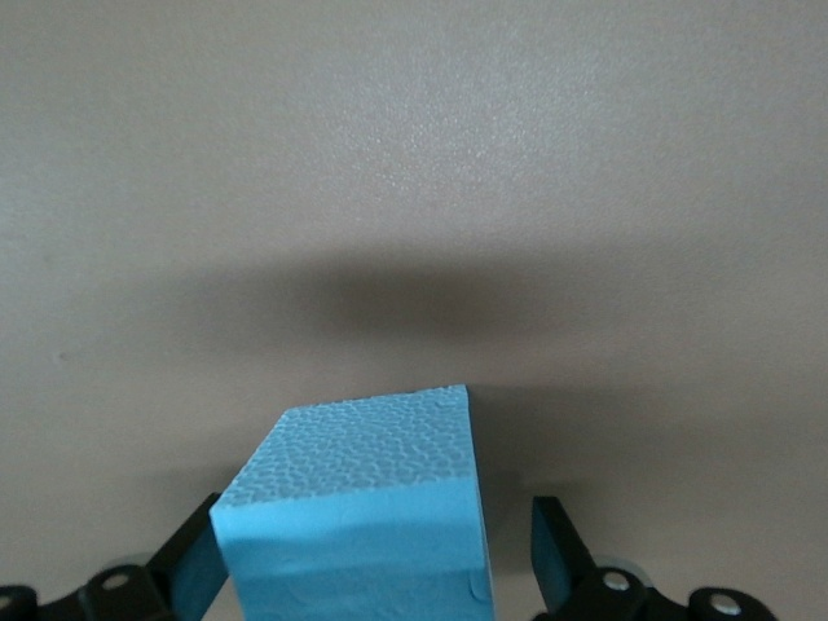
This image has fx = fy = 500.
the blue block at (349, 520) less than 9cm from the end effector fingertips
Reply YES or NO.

YES

